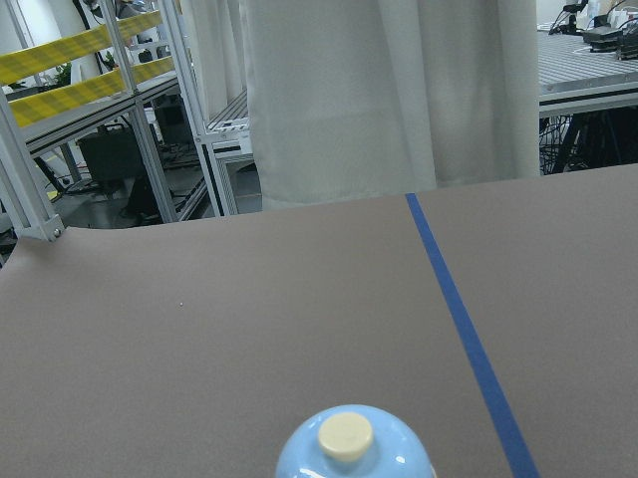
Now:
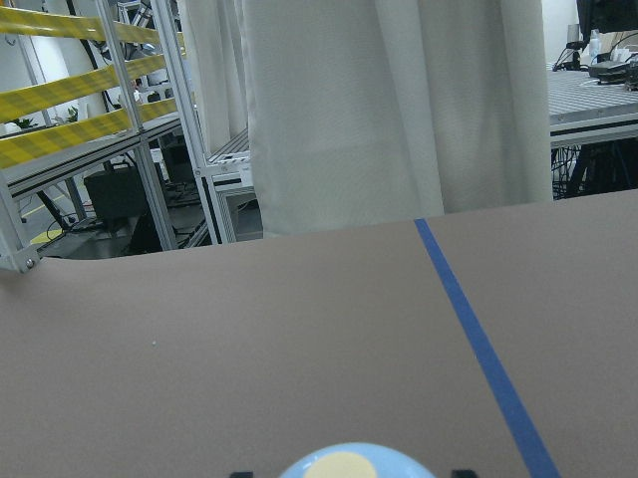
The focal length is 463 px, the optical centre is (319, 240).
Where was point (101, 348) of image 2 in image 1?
[134, 309]
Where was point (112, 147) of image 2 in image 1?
[107, 110]
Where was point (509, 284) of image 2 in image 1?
[485, 254]
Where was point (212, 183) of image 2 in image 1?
[212, 150]
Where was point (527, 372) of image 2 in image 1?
[492, 328]
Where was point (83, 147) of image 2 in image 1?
[79, 111]
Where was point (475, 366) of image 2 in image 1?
[450, 324]
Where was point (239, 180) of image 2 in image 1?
[239, 148]
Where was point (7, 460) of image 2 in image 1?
[72, 399]
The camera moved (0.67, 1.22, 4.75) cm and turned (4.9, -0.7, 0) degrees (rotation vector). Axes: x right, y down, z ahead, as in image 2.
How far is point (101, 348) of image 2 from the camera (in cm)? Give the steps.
In image 1: (134, 309)
Lens distortion: small
With the camera's turn undone = (134, 309) rotated by (-4.9, 0.7, 0) degrees = (138, 350)
Shift in x = 138 − 101 = 37 px
Pixels from centre = 138 − 319 = -181 px
Depth = (focal length × move right − pixels from centre × move ahead) / shift = (463 × 0.67 − (-181) × 4.75) / 37 = (310.21 − (-859.75)) / 37 = 1169.96 / 37 = 31.6 cm
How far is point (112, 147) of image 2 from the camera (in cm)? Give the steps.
In image 1: (107, 110)
Lens distortion: small
With the camera's turn undone = (107, 110) rotated by (-4.9, 0.7, 0) degrees = (118, 152)
Shift in x = 118 − 112 = 6 px, too small to triangulate
Depth by eye ≈ 186.6 cm
